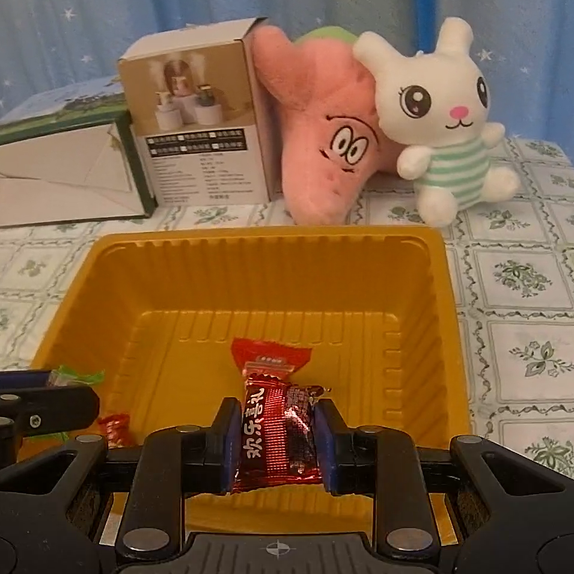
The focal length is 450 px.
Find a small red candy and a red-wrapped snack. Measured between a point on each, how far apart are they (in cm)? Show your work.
Small red candy: at (113, 425), depth ~ 28.4 cm
Red-wrapped snack: at (271, 359), depth ~ 27.9 cm
Offset in the image plane ~ 11.8 cm
Depth offset = 28.4 - 27.9 = 0.5 cm
Distance = sqrt(offset in the image plane**2 + depth offset**2) = sqrt(11.8**2 + 0.5**2) = 11.8 cm
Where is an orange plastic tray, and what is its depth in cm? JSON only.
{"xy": [446, 307], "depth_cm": 25.8}
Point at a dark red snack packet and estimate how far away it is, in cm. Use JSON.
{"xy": [276, 442], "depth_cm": 13.1}
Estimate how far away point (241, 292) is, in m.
0.35
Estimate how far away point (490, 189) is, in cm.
39.4
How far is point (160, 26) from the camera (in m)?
0.68
